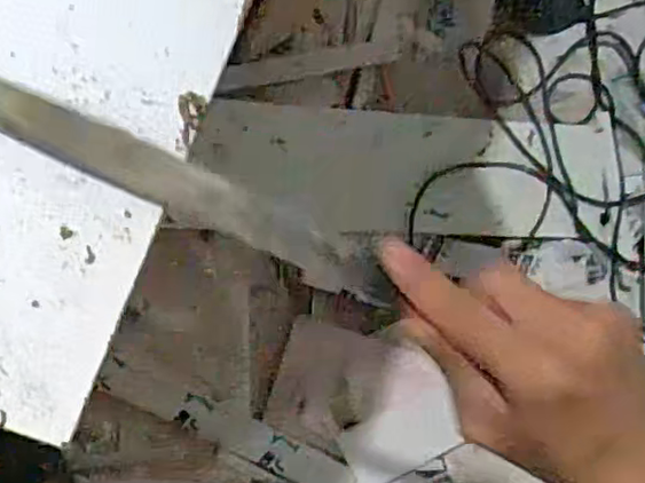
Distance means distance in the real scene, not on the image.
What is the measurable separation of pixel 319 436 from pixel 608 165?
0.625 metres

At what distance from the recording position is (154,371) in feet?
3.566

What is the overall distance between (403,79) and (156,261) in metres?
0.467

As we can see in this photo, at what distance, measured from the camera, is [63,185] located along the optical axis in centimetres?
29.2

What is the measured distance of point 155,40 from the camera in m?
0.302

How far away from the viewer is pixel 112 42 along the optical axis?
11.74 inches

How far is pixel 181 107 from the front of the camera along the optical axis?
11.88 inches

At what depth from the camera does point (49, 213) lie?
292 mm

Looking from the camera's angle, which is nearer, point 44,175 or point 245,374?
point 44,175

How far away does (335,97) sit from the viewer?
1.113m

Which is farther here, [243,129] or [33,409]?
[243,129]

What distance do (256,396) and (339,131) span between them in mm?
427

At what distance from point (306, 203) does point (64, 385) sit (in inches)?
31.04

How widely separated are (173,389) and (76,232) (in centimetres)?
83.5

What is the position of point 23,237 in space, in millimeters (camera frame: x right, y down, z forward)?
(-122, -1, 291)

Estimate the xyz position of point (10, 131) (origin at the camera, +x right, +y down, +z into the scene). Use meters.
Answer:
(-0.123, -0.043, 0.285)

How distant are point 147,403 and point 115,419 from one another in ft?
0.176

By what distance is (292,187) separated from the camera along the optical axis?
3.681 feet

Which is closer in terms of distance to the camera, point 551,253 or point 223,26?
point 223,26

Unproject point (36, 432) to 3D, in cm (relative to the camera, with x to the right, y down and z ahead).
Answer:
(-11.9, 7.9, 28.9)

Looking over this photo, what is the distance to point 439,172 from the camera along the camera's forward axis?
1.162 meters
